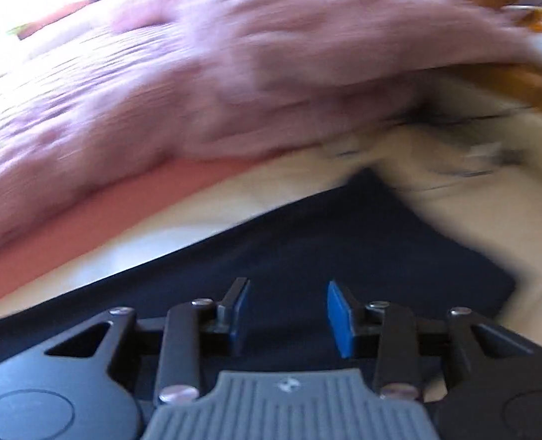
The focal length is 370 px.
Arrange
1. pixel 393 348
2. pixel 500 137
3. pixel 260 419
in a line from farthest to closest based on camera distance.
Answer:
pixel 500 137 > pixel 393 348 > pixel 260 419

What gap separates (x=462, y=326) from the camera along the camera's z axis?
0.078 metres

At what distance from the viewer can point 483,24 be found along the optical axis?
0.806 feet

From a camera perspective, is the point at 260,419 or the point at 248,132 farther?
the point at 248,132

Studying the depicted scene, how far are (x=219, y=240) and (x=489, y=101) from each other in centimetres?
27.4

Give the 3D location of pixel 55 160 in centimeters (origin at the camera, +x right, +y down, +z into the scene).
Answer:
(-24.8, -6.4, 37.5)

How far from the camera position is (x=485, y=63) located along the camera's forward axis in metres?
0.283

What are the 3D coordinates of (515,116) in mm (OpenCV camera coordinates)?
(216, -90, 272)

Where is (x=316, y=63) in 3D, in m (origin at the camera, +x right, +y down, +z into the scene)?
(0.036, -0.128, 0.285)

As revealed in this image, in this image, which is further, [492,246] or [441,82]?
[441,82]

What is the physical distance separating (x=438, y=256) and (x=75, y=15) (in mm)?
2183

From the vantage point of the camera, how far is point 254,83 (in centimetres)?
31.3

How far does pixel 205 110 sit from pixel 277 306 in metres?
0.225

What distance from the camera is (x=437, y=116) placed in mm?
368

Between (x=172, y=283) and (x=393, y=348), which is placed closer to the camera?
(x=393, y=348)

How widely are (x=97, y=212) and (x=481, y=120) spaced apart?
41.5 centimetres

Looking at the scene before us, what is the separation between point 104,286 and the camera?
296 mm

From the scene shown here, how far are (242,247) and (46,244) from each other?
0.805 ft

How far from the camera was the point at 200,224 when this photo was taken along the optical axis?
0.336m

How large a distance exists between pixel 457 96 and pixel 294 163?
0.603ft

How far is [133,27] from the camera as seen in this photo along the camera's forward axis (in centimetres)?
119.6

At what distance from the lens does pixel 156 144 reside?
1.297ft

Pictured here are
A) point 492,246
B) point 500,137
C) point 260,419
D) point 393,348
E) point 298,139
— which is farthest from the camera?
point 298,139
